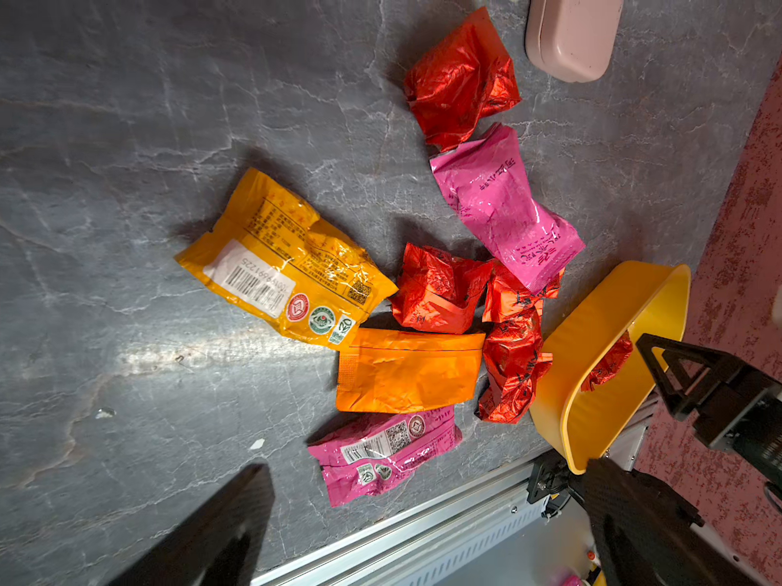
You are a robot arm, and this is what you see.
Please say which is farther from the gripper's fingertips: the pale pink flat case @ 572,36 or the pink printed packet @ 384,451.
The pale pink flat case
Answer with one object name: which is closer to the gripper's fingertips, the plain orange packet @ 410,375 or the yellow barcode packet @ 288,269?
The yellow barcode packet
